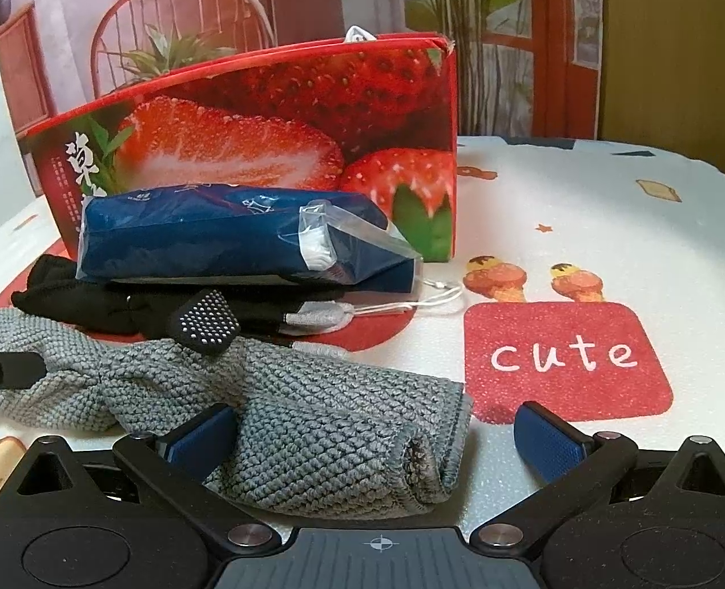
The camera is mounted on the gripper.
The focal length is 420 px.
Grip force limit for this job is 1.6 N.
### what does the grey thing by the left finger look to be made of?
woven or knitted fabric

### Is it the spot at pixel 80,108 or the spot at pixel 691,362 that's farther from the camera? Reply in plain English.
Looking at the spot at pixel 80,108 and the spot at pixel 691,362, the one further back is the spot at pixel 80,108.

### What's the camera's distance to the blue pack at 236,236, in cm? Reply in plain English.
Seen from the camera, the blue pack at 236,236 lies at a depth of 16 centimeters.

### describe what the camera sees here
A gripper faces a table with a patterned cover, holding a grey textured cloth, a black fabric item, a blue plastic-wrapped pack and a red box with strawberries printed on it.

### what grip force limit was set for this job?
The grip force limit is 1.6 N.

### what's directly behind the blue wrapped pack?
the red strawberry box

